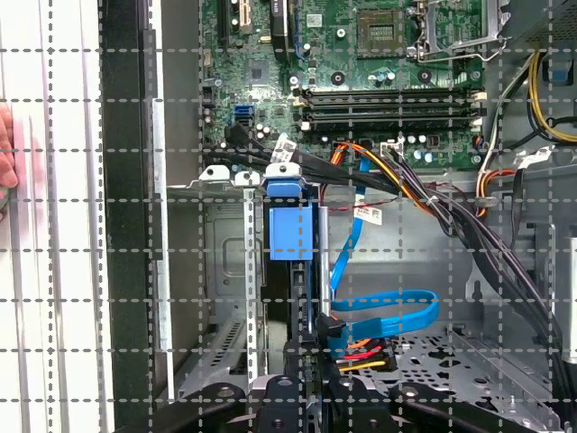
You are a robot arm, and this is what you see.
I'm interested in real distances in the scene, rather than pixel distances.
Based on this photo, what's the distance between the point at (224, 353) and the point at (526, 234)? around 280 mm
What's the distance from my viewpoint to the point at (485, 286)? around 272 mm
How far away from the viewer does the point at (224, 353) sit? around 251 mm
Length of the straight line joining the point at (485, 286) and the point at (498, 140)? around 127 mm
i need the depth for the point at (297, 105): around 298 mm
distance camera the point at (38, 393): around 352 mm
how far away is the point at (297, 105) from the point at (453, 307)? around 231 mm
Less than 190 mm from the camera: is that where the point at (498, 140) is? no
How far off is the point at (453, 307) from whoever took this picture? around 332 mm
